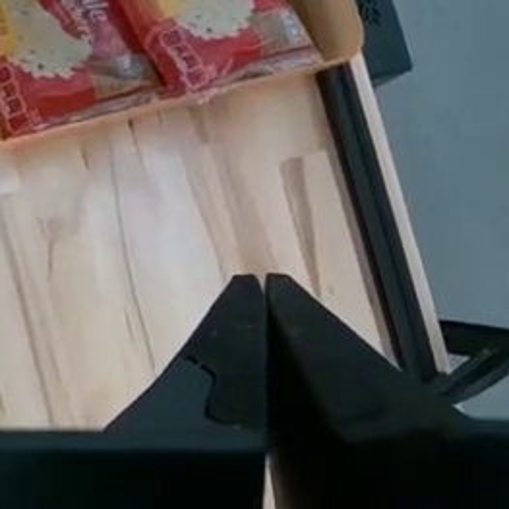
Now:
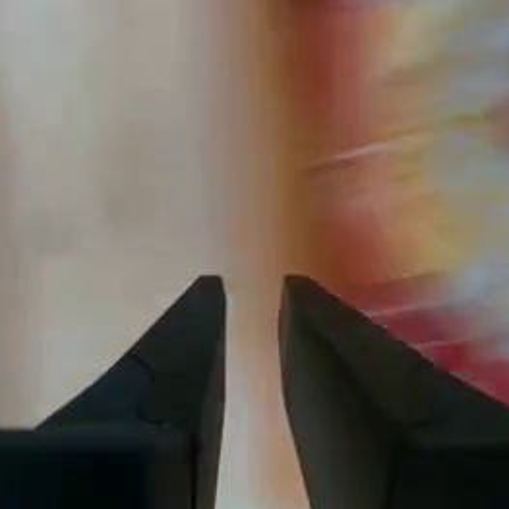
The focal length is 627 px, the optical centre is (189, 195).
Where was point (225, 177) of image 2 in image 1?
out of view
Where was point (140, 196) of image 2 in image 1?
out of view
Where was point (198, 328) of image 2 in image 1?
on the gripper
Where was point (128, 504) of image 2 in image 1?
on the gripper
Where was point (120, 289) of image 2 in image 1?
out of view
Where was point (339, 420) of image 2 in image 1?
on the gripper
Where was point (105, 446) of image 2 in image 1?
on the gripper
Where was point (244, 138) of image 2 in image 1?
out of view
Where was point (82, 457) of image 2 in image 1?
on the gripper
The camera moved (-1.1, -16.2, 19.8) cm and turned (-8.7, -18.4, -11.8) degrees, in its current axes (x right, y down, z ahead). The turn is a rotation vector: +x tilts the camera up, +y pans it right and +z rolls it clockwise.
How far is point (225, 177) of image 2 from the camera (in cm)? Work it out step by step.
Match in image 1: out of view, so can't triangulate
Estimated depth ≈ 18.5 cm
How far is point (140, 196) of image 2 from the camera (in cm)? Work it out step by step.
Match in image 1: out of view, so can't triangulate
Estimated depth ≈ 18.5 cm
